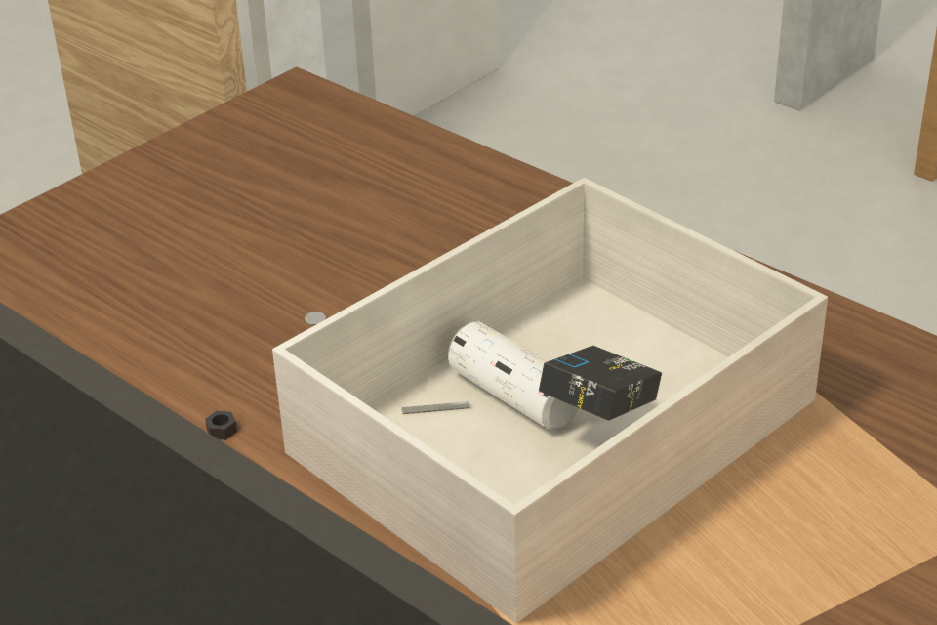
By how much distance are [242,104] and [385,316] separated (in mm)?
635

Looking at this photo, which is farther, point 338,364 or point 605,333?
point 605,333

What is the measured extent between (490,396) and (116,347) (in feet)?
1.274

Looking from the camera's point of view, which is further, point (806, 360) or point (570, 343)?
point (570, 343)

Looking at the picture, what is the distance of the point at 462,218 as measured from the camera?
1.793 metres

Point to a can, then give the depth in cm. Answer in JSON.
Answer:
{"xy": [507, 373], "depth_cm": 148.6}

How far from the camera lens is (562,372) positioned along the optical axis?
4.611 ft

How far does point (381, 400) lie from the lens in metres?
1.529

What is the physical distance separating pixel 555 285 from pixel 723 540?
1.264ft

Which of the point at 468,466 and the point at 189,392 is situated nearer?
the point at 468,466

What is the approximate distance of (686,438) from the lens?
4.494 ft

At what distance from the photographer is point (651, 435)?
132.4 cm

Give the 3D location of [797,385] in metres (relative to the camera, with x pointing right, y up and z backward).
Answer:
(0.304, -0.067, -1.478)

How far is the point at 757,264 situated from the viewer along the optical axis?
1491 mm

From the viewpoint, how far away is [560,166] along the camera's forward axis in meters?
3.124

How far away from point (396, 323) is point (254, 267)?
0.286m

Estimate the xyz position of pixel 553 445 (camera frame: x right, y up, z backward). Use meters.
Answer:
(0.078, -0.122, -1.469)

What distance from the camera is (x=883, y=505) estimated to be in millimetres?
1398
